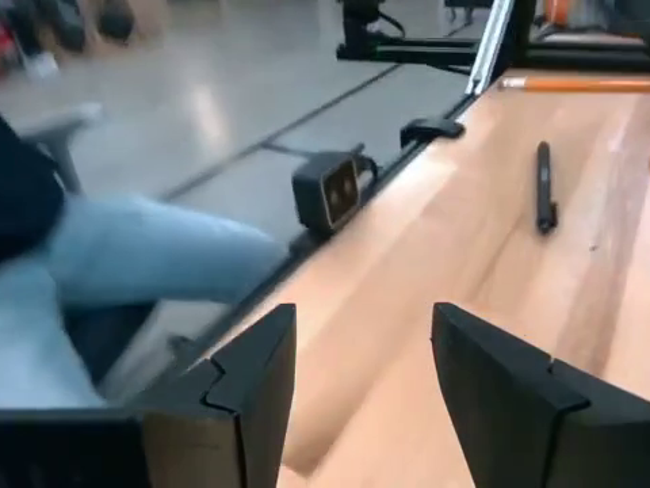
If this image is rotated 90 degrees clockwise, would the black pen @ column 549, row 210 end up below or above the gripper?

below

After turning this image 90 degrees to the left, is the black pen @ column 549, row 210 in the bottom or top half?

top

